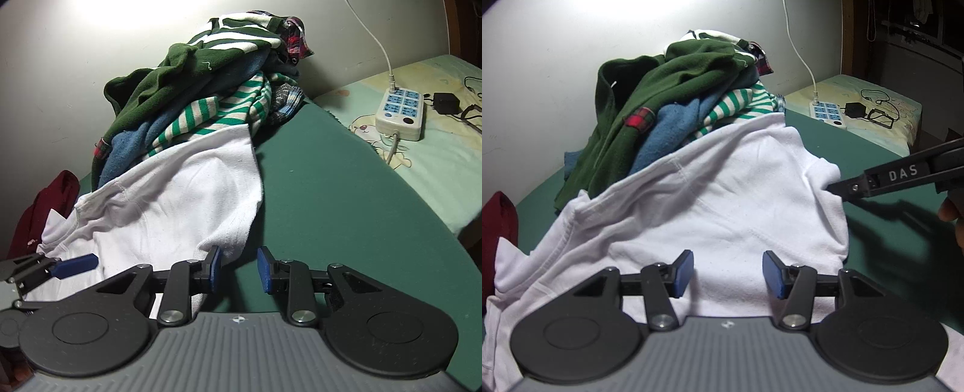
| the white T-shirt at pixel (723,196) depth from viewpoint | 8.9 in. |
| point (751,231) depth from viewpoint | 7.8 in. |
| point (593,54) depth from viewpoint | 12.0 in. |
